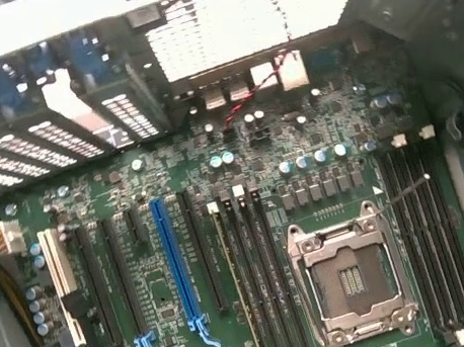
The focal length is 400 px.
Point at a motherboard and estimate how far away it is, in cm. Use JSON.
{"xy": [292, 226], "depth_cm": 29.1}
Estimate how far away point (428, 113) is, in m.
0.293
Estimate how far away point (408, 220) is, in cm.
29.0
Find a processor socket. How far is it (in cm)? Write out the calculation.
Pixel: (348, 268)
Opposite edges: (333, 225), (370, 336)
Apparent size = √((370 - 333)² + (336 - 225)²) = 117 px
True size ≈ 8.4 cm
Distance = focal length · true size / apparent size = 400 · 8.4 / 117 = 28.7 cm
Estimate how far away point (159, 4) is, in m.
0.151
